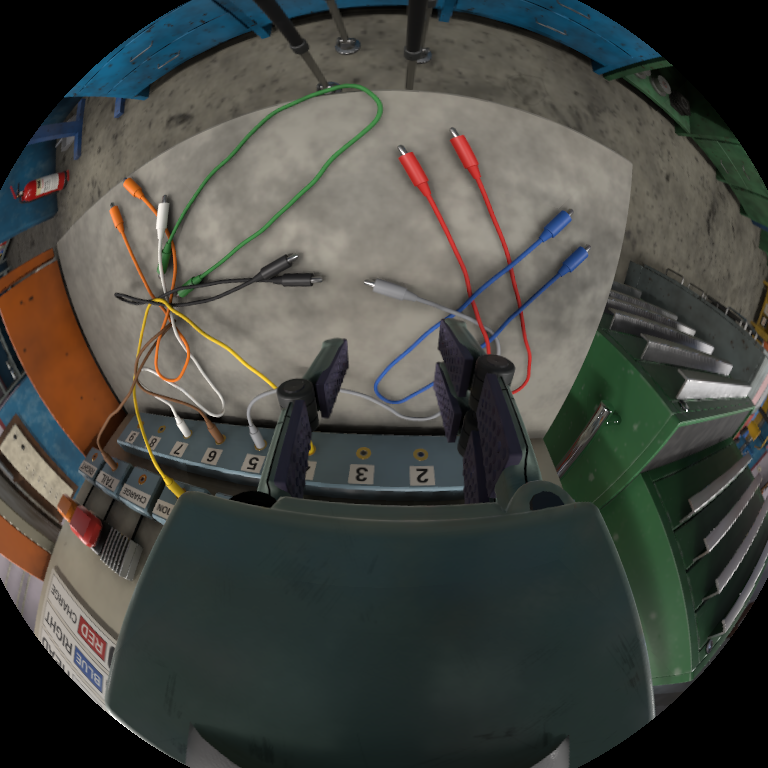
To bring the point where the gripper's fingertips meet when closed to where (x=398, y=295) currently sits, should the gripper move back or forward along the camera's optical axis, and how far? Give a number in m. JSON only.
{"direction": "forward", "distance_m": 0.071}

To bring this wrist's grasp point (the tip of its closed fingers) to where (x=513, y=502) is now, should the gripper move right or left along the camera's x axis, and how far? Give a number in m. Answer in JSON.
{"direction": "right", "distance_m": 0.020}

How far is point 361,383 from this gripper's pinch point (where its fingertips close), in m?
0.150

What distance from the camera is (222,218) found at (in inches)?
6.50

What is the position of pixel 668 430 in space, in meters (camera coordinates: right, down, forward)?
(0.347, 0.057, 0.174)

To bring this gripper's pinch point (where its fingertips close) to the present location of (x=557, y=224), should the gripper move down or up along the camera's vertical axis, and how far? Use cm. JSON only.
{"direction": "up", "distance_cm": 12.2}

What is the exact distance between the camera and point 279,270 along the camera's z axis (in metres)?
0.190

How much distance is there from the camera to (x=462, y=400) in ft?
0.370

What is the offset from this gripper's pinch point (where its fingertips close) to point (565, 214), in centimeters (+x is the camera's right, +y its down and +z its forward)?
(14.5, -13.1, 1.3)

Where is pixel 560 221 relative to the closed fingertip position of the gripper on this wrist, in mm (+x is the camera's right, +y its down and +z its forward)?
(140, -125, 17)

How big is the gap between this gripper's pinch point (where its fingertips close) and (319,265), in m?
0.129

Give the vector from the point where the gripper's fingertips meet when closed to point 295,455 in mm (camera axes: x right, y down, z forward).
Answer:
(-30, 29, -59)

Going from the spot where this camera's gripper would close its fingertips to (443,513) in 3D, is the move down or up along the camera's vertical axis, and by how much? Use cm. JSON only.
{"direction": "down", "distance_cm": 3.1}

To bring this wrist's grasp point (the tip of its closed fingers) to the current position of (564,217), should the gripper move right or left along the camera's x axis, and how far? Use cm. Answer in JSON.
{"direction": "right", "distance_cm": 14.4}

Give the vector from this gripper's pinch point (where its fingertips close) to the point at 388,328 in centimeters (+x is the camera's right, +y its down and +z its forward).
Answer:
(0.0, -4.4, 10.5)

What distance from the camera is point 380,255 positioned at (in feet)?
0.632

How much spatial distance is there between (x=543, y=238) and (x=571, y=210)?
1.63 inches

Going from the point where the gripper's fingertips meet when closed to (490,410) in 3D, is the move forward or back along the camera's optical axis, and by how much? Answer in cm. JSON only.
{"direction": "back", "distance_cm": 5.9}
